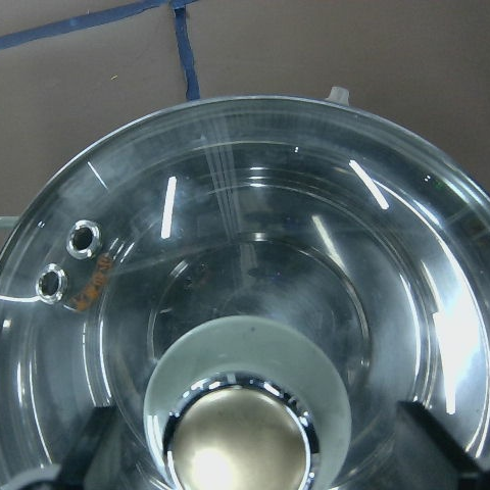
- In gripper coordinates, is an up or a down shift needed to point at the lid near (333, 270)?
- Up.
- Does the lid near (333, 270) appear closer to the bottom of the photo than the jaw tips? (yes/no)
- No.
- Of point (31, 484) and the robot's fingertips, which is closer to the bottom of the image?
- Point (31, 484).
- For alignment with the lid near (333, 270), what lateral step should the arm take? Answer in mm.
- 54 millimetres right.
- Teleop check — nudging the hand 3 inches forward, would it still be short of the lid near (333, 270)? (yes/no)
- Yes.
